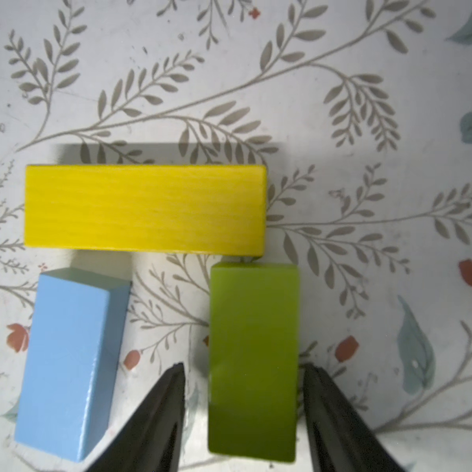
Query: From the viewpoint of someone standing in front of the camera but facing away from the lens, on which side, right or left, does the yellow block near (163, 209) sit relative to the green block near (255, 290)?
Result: left
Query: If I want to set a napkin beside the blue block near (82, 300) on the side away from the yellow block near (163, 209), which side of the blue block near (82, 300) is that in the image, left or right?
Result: left
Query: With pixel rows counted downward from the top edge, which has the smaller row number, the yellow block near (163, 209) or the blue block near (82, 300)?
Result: the yellow block
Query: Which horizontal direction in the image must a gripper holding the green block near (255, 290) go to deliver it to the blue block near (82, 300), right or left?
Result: left
